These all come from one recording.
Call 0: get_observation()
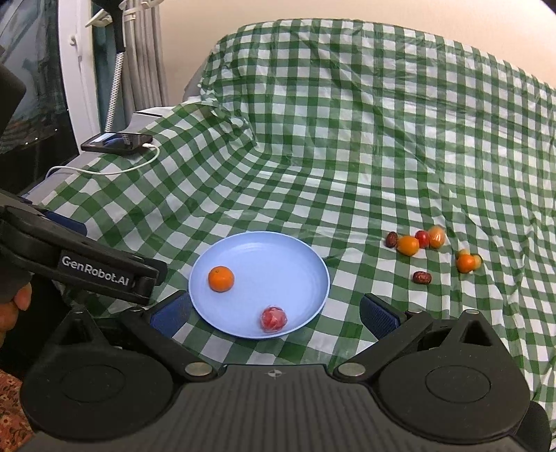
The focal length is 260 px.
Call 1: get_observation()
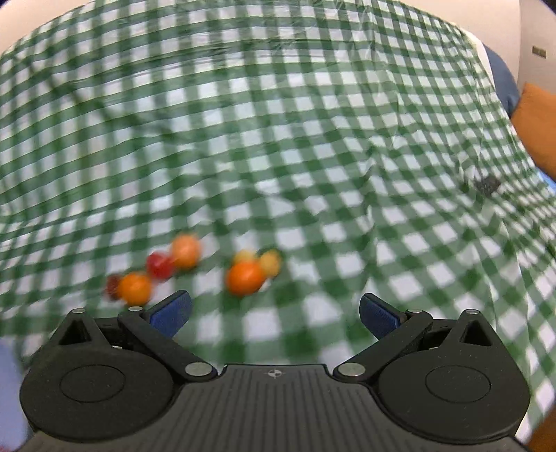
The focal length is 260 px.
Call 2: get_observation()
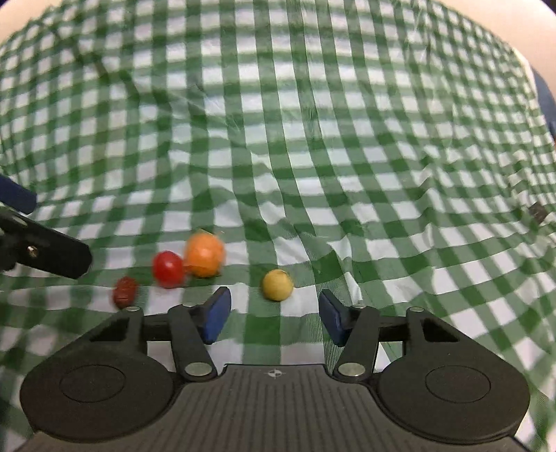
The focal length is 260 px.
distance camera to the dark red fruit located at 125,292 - 19.1 cm
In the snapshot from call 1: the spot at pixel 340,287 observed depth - 25.9 cm
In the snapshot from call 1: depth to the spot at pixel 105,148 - 40.0 cm
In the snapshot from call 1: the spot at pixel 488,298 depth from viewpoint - 22.2 cm
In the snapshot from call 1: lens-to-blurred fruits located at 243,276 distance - 25.1 cm
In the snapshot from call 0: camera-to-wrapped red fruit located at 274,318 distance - 30.7 cm
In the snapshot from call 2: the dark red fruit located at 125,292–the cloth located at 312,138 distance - 33.9 cm
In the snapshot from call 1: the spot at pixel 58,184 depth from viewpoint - 37.1 cm
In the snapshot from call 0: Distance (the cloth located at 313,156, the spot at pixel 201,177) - 30.2 cm
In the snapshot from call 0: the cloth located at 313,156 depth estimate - 66.9 cm
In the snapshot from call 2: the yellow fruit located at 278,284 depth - 20.3 cm
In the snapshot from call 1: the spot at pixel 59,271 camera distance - 27.1 cm
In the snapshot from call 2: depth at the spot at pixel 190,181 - 32.8 cm
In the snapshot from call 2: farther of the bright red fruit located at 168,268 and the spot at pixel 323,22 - the spot at pixel 323,22
